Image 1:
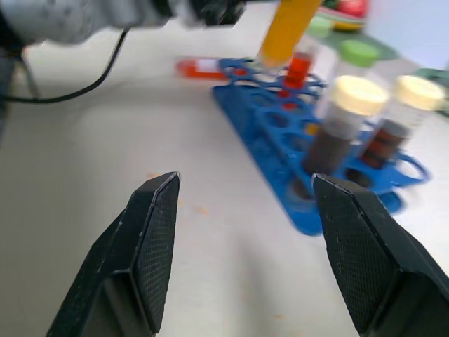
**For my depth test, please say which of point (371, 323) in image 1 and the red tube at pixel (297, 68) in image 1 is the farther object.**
The red tube at pixel (297, 68) in image 1.

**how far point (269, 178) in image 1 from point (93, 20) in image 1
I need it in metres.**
Approximately 0.204 meters.

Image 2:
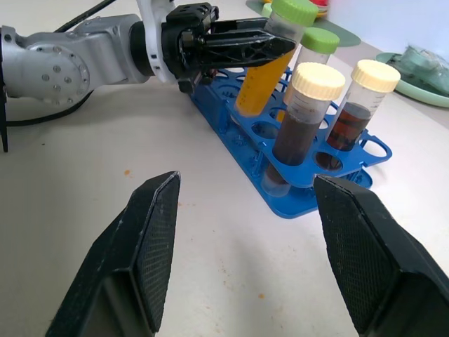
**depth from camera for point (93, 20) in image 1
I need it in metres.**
Approximately 0.229 meters.

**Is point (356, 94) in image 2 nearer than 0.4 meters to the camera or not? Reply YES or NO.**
YES.

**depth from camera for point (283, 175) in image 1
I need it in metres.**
Approximately 0.241 meters.

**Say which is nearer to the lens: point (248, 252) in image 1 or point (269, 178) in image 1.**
Point (248, 252) in image 1.

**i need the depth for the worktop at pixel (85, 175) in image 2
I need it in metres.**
Approximately 0.231 meters.

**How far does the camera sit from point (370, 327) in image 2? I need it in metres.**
Approximately 0.067 meters.

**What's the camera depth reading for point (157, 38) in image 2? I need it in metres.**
Approximately 0.221 meters.

